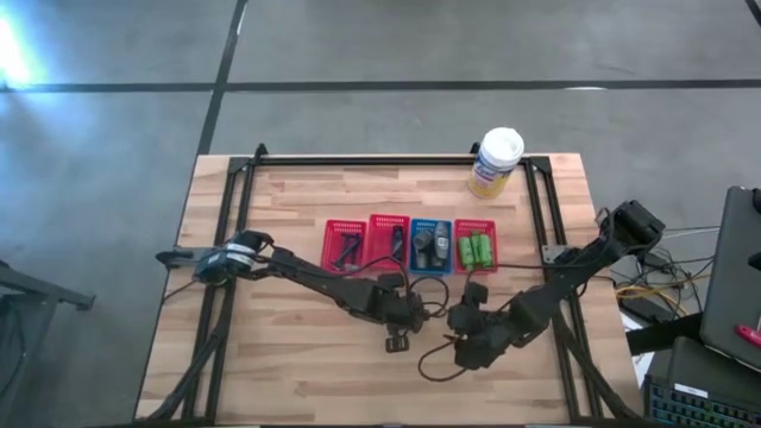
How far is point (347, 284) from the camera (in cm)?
75.1
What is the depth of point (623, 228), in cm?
68.6
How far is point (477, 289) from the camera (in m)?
0.869
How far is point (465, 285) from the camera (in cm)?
88.2
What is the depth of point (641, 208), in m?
0.676
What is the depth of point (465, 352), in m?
0.812
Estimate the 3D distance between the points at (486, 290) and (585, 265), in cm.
26.2
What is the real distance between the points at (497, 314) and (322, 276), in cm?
34.8
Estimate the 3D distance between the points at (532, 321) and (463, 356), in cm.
18.4
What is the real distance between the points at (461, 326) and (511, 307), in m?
0.123
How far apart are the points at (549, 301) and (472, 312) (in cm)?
17.1
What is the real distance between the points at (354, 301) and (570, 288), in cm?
39.8
